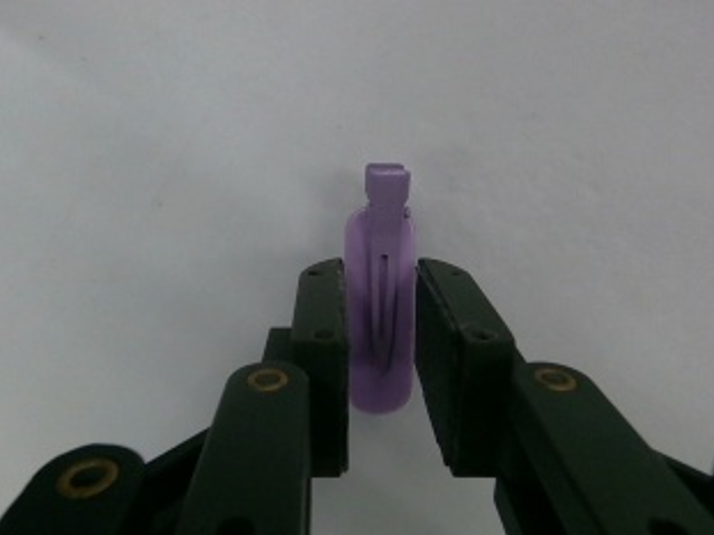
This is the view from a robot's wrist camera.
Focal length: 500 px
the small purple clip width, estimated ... 1.2 cm
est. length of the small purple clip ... 4.6 cm
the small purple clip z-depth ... 8.9 cm
